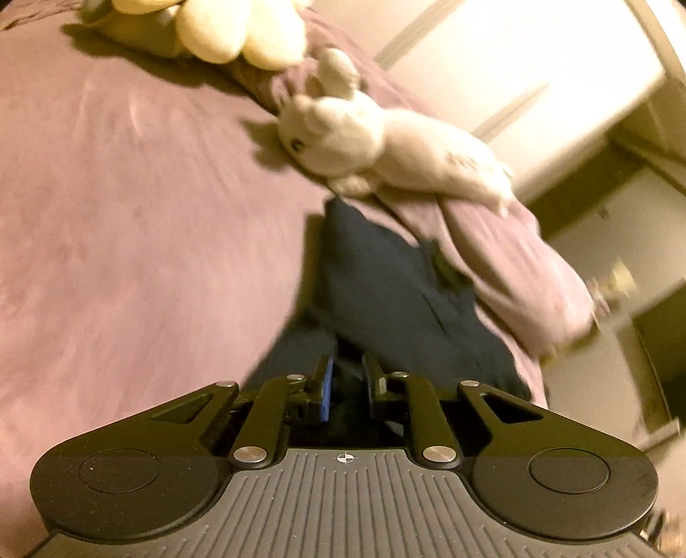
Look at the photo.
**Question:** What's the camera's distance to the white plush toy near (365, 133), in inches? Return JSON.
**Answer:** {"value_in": 19.3}

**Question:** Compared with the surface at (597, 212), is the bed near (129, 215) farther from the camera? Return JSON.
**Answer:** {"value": false}

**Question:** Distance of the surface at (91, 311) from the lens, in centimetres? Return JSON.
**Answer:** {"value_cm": 20.0}

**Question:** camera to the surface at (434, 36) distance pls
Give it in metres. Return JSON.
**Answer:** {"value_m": 1.495}

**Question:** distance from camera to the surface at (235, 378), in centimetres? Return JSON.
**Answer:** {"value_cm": 26.6}

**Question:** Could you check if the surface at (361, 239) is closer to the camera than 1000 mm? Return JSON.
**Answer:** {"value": true}

